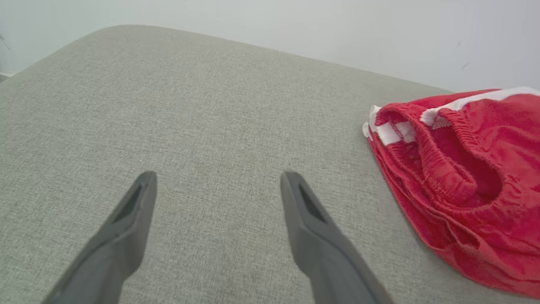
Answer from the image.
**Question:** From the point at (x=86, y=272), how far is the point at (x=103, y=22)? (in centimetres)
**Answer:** 69 centimetres

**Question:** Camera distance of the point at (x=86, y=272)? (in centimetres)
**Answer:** 6 centimetres

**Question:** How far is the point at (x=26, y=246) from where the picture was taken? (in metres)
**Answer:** 0.16 metres

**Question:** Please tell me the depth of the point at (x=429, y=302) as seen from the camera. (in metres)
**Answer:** 0.19 metres

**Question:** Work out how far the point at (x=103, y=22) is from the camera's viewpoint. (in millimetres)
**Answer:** 605 millimetres

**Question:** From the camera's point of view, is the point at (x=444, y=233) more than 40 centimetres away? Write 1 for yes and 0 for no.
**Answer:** 0

